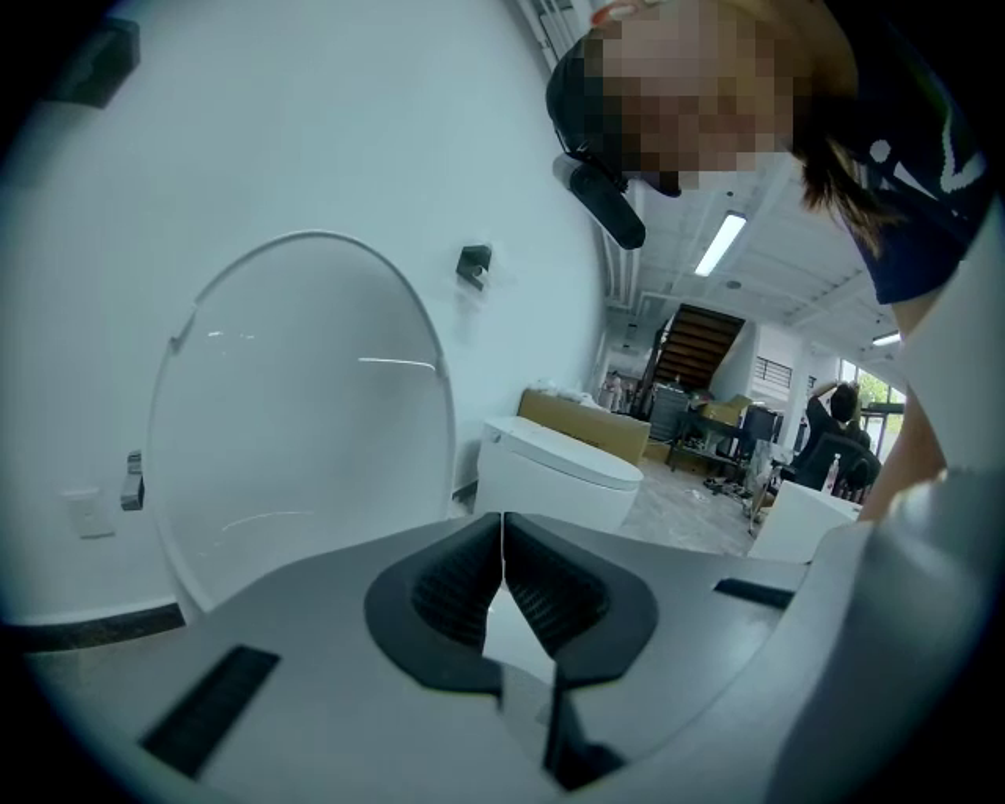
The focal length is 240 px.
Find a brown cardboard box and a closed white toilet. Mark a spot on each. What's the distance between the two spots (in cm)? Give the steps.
Brown cardboard box: pixel (584, 421), depth ≈ 142.6 cm
Closed white toilet: pixel (558, 468), depth ≈ 87.1 cm
Gap in the image plane ≈ 32.5 cm
Depth gap = 142.6 - 87.1 = 55.5 cm
Straight-line distance = √(gap in the image plane² + depth gap²) = √(32.5² + 55.5²) = 64.3 cm
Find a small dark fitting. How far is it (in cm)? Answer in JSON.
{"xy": [475, 264], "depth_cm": 76.3}
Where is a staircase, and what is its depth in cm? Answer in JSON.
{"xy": [701, 339], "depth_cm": 386.8}
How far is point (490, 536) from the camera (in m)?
0.09
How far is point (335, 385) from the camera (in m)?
0.24
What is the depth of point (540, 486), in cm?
90.6
